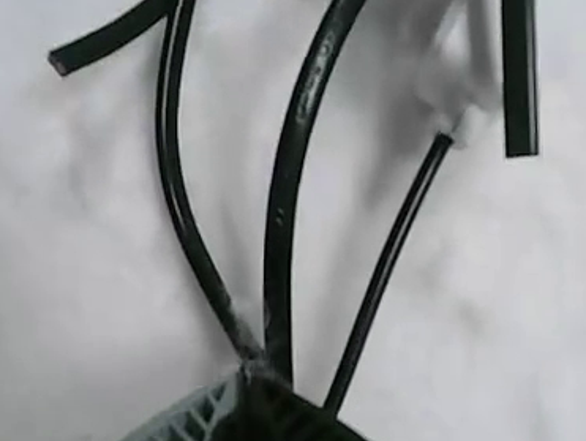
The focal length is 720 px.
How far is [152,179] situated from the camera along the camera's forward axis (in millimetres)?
139

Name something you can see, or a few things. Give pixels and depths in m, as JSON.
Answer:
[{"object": "white plug", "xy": [460, 37], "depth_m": 0.125}]

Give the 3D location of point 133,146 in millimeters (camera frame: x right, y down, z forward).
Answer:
(-31, -15, 141)

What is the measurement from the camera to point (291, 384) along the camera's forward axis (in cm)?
12.2

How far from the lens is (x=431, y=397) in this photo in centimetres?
12.5

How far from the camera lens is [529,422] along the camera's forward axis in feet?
0.40

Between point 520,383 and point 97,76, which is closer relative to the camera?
point 520,383

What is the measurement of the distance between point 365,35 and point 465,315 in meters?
0.06

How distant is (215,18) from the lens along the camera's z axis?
14.4 centimetres

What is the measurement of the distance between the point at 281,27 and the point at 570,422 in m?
0.09

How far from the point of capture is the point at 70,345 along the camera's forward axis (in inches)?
5.31

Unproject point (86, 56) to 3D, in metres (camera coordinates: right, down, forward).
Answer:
(-0.036, -0.029, 0.127)

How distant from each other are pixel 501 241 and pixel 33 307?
8.8 cm

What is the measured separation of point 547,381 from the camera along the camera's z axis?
12.4 centimetres

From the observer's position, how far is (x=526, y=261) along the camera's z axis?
0.13 m

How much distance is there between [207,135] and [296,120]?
3.4 cm
